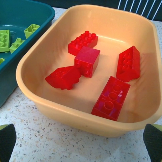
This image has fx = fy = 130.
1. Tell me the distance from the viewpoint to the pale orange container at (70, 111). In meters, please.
0.120 m
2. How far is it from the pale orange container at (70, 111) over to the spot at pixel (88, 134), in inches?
2.5 in
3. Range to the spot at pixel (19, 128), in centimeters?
16.4 cm
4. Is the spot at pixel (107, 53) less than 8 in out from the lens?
No
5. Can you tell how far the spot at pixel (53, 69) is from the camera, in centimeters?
22.3 cm
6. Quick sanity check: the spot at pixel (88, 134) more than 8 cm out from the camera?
Yes
